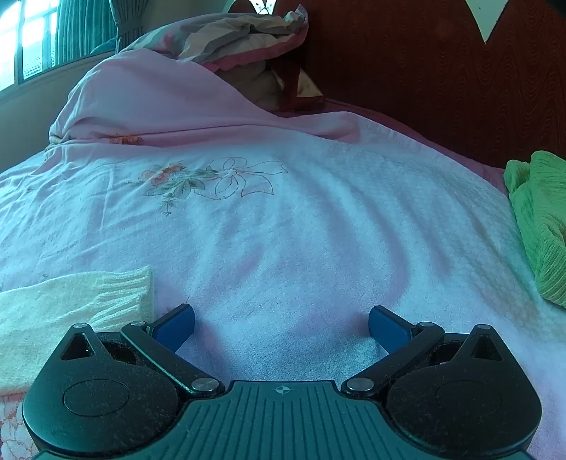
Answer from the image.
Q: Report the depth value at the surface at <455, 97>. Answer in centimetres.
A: 41.6
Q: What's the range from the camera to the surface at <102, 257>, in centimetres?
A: 17.2
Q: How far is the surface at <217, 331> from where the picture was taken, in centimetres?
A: 13.2
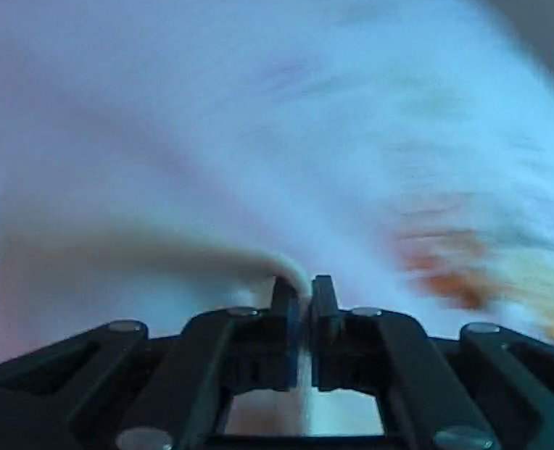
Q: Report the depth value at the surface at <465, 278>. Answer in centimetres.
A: 34.0
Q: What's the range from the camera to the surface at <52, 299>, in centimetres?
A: 19.2
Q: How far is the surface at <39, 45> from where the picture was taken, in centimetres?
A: 26.1
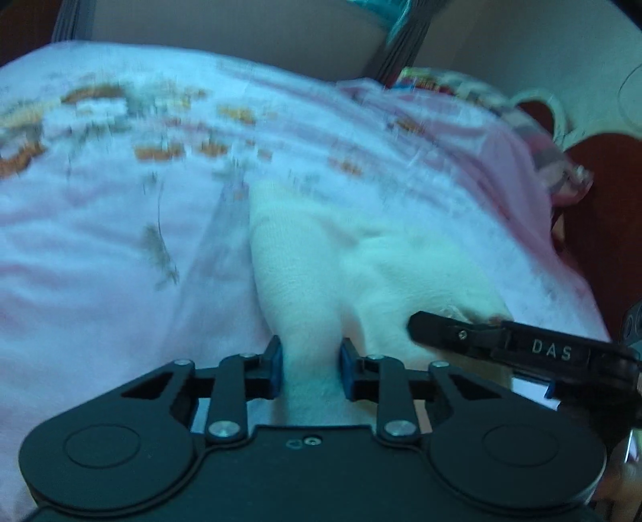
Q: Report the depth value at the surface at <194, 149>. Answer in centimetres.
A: 30.3
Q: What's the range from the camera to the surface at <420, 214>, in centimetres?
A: 40.8
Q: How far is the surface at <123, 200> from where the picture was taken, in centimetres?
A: 20.8
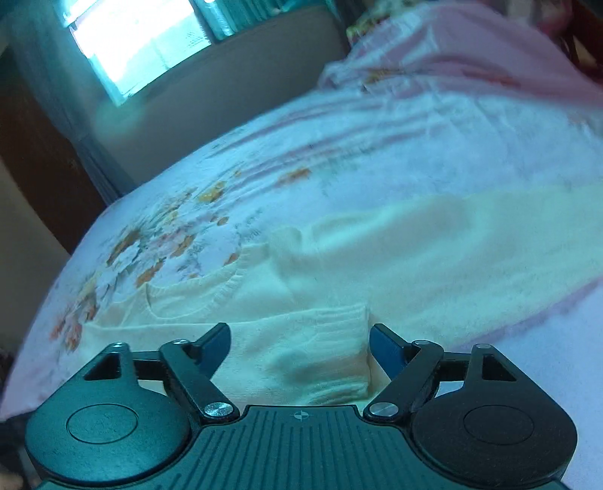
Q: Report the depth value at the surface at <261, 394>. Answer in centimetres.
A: 17.3
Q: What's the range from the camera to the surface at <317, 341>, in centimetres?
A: 18.3
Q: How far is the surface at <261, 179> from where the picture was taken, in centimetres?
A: 45.0
